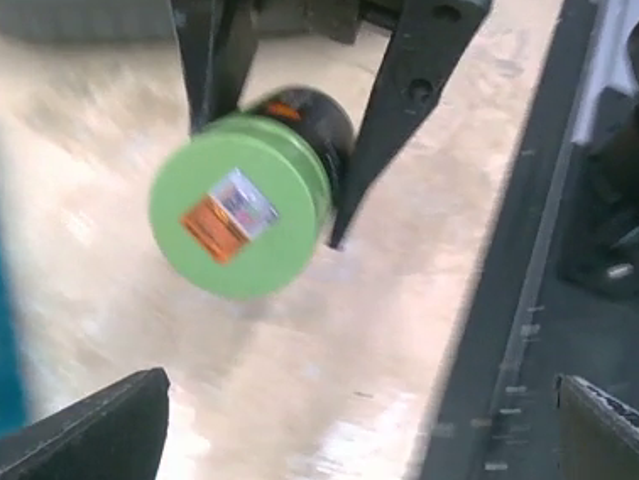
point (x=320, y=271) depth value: 39.6 centimetres
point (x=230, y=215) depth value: 19.5 centimetres
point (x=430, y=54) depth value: 19.7 centimetres
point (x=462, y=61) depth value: 52.4 centimetres
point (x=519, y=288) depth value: 41.3 centimetres
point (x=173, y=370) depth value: 34.9 centimetres
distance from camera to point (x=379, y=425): 34.9 centimetres
